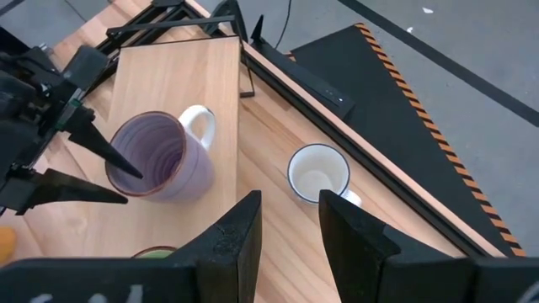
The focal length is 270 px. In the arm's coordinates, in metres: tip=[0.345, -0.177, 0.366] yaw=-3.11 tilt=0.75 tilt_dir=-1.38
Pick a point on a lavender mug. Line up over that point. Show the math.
Lavender mug: pixel (156, 141)
Where the gripper would land: (305, 247)
Gap right in the image: about -0.149 m
Gap up in the image: about 0.094 m
Image right, in the arm's axes = (cos(yaw), sin(yaw)) = (cos(-3.11), sin(-3.11)) = (-1.000, -0.032)
Image up, in the arm's axes = (-sin(yaw), cos(yaw)) = (0.032, -1.000)
Move = gap right * image right + gap up * image up = -0.149 * (-1.000, -0.032) + 0.094 * (0.032, -1.000) = (0.152, -0.089) m
New position = tip + move = (0.345, -0.177) + (0.152, -0.089) = (0.497, -0.266) m
Distance to move = sqrt(0.152^2 + (-0.089)^2) = 0.176 m
Lined up before moving (within 0.02 m)? 0.176 >= 0.02, so no
